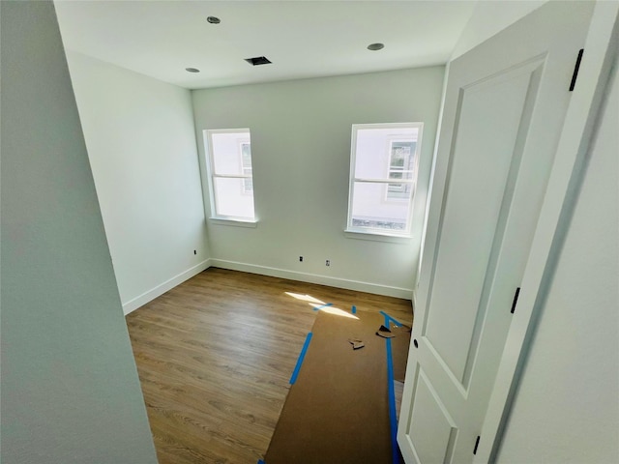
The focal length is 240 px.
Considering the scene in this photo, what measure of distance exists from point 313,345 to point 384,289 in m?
1.41

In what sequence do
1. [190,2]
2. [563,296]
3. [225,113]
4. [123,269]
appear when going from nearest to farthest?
1. [563,296]
2. [190,2]
3. [123,269]
4. [225,113]

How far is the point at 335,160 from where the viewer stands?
3.14 m

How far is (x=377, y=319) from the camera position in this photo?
2936 millimetres

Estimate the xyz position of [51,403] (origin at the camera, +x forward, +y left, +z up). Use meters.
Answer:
(0.60, 0.63, -0.42)

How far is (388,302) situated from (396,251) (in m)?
0.70

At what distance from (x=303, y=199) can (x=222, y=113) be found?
5.51 ft

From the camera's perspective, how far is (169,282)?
11.5ft

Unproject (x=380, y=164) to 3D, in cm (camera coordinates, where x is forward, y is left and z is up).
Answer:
(314, -92, 87)

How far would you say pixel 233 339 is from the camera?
2.58 metres

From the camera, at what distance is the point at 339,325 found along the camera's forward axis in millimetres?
2818

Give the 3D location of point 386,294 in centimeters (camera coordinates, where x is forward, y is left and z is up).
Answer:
(342, -109, -88)

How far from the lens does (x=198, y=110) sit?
3.55 metres

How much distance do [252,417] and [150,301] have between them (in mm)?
2266

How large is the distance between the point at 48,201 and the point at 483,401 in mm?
1466

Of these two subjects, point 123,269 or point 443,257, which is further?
point 123,269

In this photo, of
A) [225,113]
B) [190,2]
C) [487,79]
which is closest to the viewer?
[487,79]

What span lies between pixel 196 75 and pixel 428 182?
120 inches

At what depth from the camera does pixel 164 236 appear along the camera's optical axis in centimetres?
337

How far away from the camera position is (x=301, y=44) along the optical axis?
82.4 inches

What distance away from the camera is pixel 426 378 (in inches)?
49.4

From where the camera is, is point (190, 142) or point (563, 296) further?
point (190, 142)

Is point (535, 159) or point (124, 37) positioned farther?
point (124, 37)
